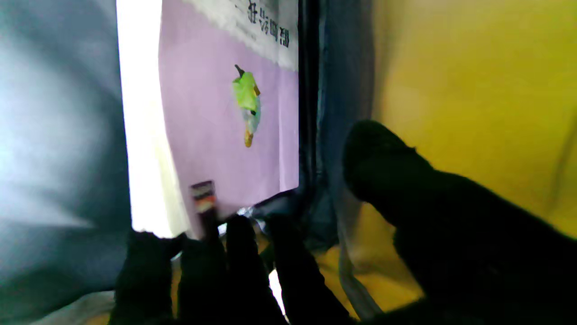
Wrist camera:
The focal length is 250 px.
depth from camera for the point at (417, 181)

About 6.1 cm from the camera.

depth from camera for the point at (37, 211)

About 11.7 cm from the camera.

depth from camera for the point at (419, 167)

About 6.3 cm from the camera.

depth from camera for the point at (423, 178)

About 6.0 cm from the camera.

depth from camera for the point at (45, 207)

About 11.9 cm from the camera.

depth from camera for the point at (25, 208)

About 11.4 cm from the camera.

